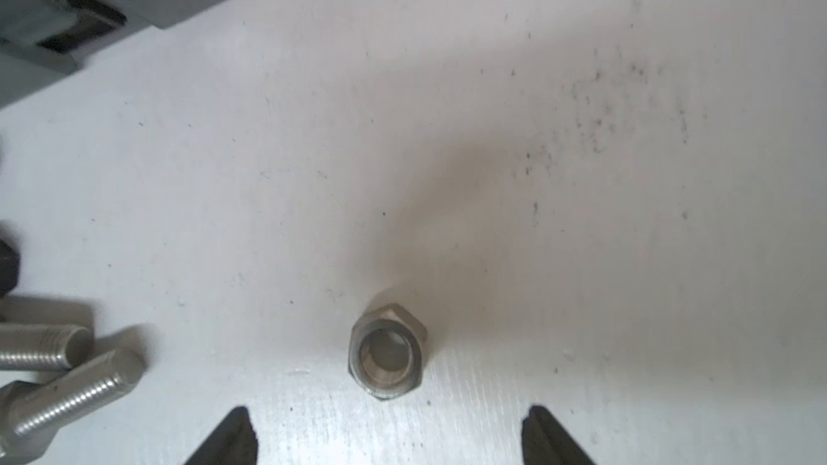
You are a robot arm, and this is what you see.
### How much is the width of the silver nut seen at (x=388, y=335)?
2.2 centimeters

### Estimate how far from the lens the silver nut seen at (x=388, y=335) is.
13.1 centimeters

